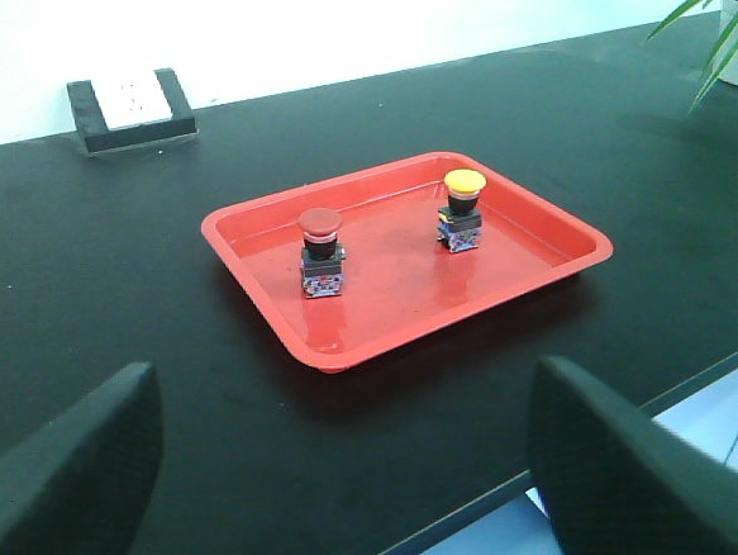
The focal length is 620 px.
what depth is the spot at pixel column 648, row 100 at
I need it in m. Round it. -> around 0.97 m
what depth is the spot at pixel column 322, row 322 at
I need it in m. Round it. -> around 0.54 m
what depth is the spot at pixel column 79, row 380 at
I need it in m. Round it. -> around 0.48 m
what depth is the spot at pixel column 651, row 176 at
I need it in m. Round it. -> around 0.77 m
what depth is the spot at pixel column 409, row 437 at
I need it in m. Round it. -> around 0.44 m
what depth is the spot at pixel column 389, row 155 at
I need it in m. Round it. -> around 0.81 m
